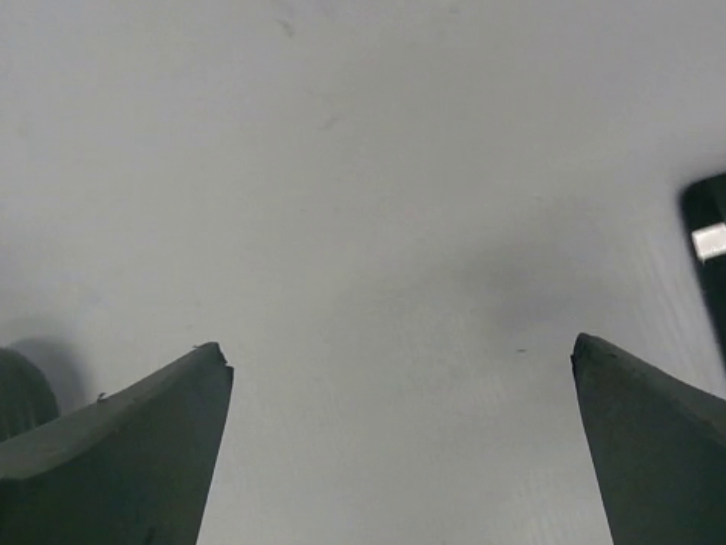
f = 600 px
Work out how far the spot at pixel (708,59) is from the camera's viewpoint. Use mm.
Roughly 292 mm
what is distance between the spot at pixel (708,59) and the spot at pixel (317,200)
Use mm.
Roughly 226 mm
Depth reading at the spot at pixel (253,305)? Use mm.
Roughly 384 mm
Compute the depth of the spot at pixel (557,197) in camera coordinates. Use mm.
Roughly 318 mm
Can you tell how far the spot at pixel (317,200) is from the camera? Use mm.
Roughly 369 mm
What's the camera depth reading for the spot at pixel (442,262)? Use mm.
Roughly 340 mm
